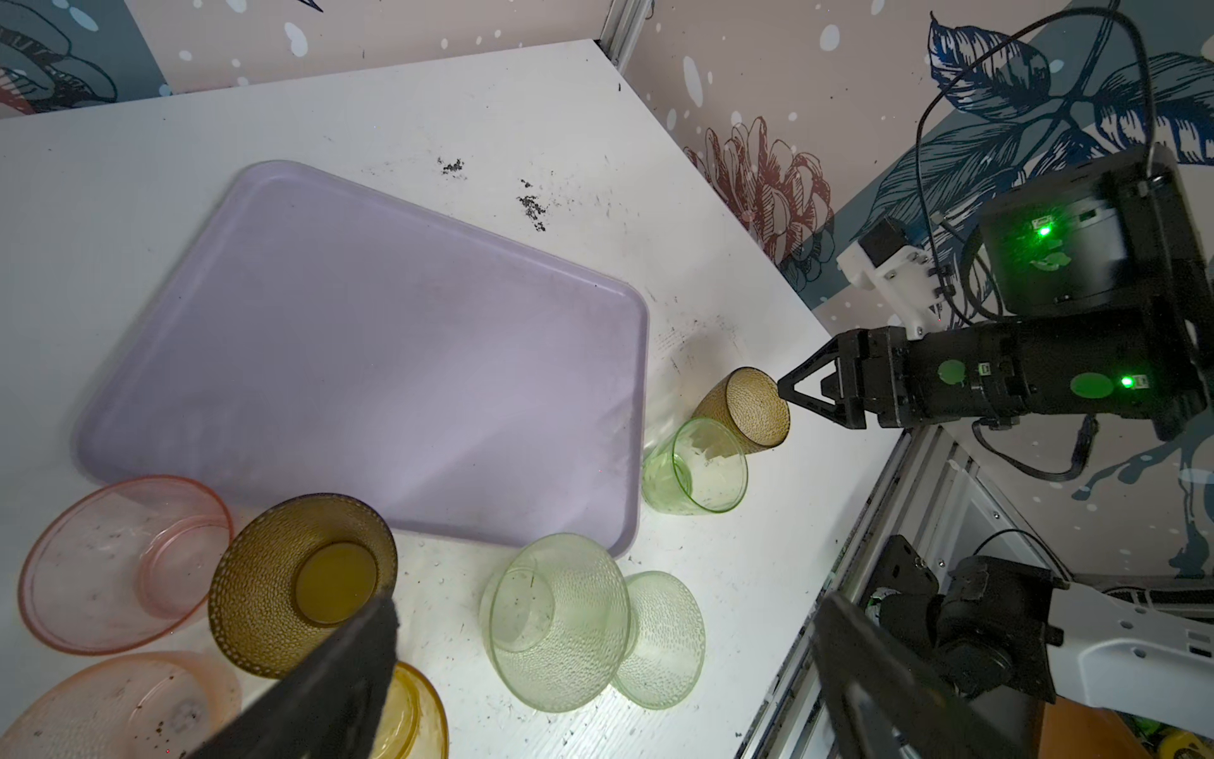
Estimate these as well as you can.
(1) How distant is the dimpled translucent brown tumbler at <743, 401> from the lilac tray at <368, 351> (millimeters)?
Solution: 324 mm
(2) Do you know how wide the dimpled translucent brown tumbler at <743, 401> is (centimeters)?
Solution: 7.8 cm
